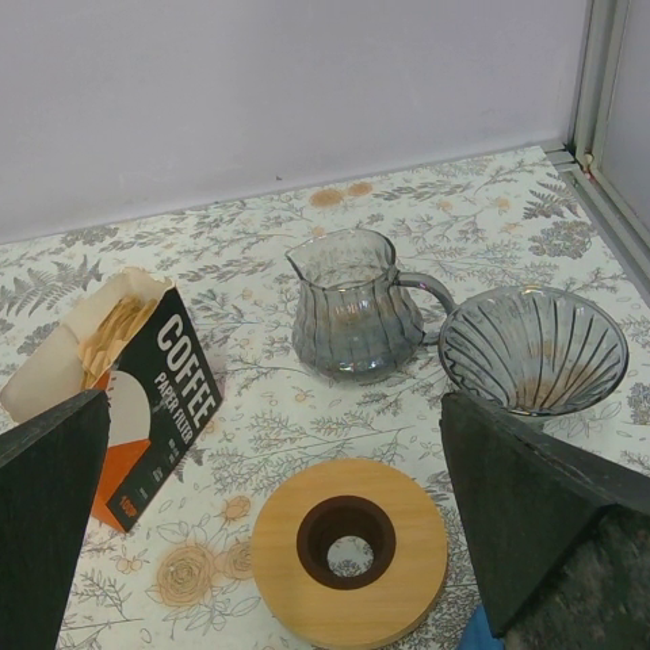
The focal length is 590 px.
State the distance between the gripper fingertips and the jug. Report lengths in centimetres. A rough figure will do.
About 31 centimeters

